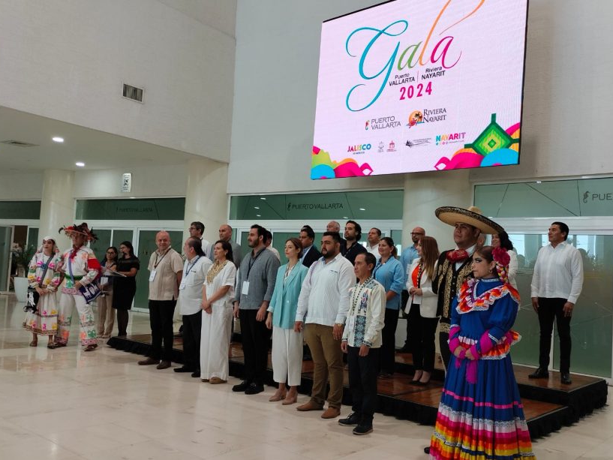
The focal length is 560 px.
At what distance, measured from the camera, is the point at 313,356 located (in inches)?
199

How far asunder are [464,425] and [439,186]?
4807 mm

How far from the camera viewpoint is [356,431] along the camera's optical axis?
434 centimetres

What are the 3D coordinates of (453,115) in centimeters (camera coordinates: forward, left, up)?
(735, -192, 150)

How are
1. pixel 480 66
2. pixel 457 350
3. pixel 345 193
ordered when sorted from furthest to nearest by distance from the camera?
pixel 345 193, pixel 480 66, pixel 457 350

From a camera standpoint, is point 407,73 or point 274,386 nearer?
point 274,386

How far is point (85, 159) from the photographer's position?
11.9 meters

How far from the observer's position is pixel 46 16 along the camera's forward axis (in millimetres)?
7970

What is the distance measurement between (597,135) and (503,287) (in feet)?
14.4

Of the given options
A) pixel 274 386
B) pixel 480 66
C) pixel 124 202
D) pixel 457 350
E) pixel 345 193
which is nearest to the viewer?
pixel 457 350

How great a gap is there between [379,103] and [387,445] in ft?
17.6

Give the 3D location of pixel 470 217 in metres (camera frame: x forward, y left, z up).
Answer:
(3.75, -1.09, 0.08)

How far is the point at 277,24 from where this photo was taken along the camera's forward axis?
34.1ft

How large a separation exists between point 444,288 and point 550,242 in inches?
85.3

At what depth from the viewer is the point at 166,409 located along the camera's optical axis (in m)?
4.85

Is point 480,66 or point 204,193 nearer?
point 480,66

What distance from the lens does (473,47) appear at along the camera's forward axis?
7220 mm

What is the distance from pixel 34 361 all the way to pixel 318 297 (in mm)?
3855

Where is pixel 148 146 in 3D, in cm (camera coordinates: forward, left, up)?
(994, 279, 147)

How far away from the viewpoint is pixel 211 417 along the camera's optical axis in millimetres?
4665

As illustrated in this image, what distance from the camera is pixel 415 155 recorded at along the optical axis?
25.3 feet

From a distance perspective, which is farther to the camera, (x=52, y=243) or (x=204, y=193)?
(x=204, y=193)

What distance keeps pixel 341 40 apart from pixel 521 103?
3.24 m
